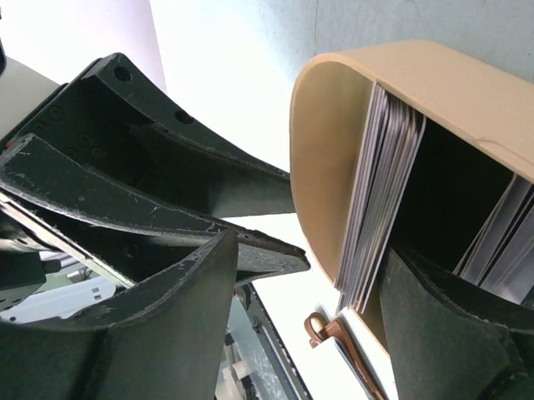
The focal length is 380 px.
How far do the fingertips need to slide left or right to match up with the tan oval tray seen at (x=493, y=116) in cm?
Right: 4 cm
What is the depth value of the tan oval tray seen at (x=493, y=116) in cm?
9 cm
